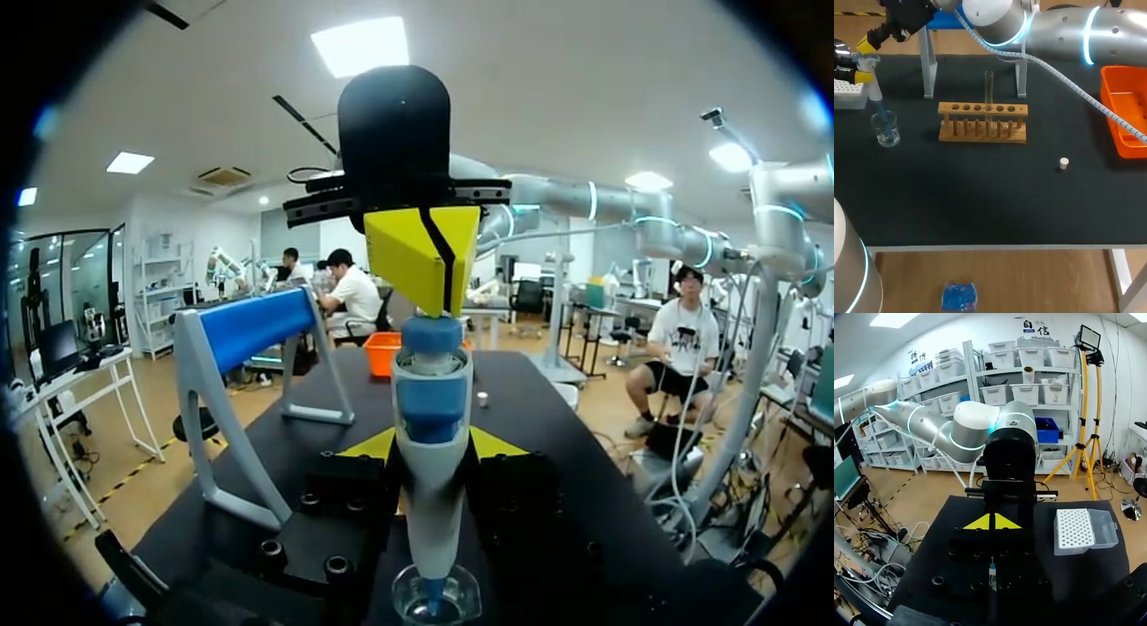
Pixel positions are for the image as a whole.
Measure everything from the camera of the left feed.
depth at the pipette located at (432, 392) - 8.4cm.
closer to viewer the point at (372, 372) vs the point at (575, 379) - The point at (372, 372).
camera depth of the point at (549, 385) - 69.5cm.
